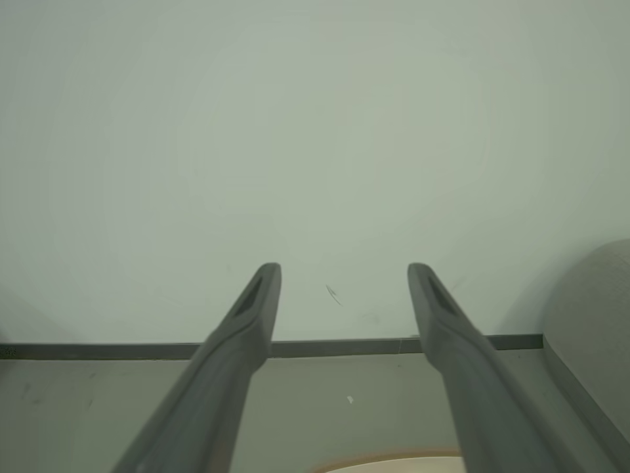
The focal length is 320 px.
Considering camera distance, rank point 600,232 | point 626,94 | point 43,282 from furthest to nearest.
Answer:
point 43,282
point 600,232
point 626,94

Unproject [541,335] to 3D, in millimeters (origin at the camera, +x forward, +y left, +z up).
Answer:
(660, -518, -226)

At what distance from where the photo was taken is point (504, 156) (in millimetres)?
479

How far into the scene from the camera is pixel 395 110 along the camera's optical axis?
46.5 cm

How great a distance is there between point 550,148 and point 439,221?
0.679 feet

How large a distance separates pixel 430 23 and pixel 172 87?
14.24 inches

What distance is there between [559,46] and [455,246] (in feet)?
1.101

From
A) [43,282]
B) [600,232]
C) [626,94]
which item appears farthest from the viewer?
[43,282]

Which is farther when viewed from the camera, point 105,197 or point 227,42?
point 105,197

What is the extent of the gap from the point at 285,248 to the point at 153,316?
1.076 ft

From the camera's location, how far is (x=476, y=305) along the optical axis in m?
0.632

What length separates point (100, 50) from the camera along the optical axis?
455mm

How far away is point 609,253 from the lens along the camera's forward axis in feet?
1.670

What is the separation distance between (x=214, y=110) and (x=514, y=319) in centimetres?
70.1

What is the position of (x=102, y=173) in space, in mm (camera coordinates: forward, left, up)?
(542, 335, 99)

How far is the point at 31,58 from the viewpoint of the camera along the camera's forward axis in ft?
1.518

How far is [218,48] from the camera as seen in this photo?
445 mm

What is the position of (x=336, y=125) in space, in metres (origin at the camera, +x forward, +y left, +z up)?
(0.483, -0.033, 0.164)

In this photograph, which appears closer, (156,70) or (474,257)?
(156,70)

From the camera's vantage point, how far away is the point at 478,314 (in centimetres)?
64.3

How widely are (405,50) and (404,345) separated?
0.573 meters

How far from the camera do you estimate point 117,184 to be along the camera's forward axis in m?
0.550

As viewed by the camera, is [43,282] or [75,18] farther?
[43,282]
